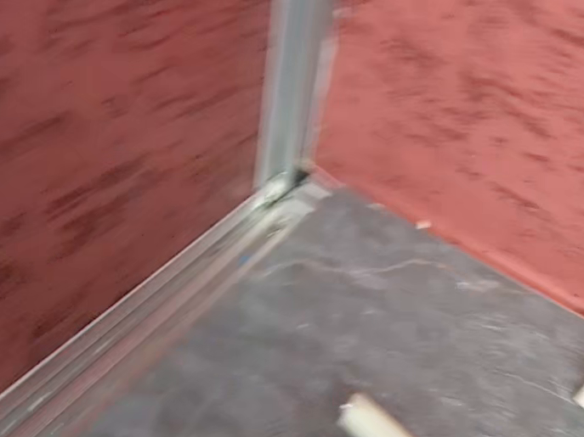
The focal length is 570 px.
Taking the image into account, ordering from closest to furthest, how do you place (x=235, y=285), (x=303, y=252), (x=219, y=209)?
(x=235, y=285) → (x=303, y=252) → (x=219, y=209)

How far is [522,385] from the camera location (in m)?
0.372

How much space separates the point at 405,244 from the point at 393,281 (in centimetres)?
4.7

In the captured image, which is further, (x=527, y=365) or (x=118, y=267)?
(x=118, y=267)

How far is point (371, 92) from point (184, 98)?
160 mm

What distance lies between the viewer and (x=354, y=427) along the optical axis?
0.318m

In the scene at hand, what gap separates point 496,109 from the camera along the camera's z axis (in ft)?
1.483

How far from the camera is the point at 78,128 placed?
0.363 meters

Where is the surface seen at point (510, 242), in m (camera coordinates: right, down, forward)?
(0.195, 0.018, 0.487)

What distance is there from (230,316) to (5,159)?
143mm

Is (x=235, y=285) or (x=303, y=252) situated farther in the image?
(x=303, y=252)

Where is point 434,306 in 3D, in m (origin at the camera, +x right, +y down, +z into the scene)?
(0.109, 0.063, 0.422)

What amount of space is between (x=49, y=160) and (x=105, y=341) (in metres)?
0.110

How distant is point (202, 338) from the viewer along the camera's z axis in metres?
0.375

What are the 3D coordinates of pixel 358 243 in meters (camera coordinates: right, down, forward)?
(0.055, 0.019, 0.466)

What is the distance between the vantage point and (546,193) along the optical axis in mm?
454

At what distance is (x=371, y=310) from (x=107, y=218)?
182 mm

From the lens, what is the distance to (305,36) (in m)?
0.499

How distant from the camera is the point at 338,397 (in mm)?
351

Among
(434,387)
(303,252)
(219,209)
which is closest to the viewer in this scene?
(434,387)

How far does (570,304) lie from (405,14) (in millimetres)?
265

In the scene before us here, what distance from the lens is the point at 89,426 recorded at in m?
0.323

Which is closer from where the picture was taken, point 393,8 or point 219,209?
point 393,8
